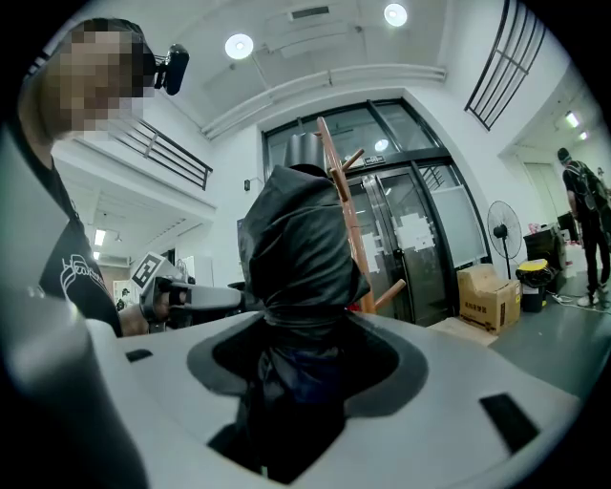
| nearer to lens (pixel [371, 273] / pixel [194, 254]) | Pixel [371, 273]. |
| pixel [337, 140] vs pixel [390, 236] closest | Pixel [390, 236]. |
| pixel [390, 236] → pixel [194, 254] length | 3.41 metres. |
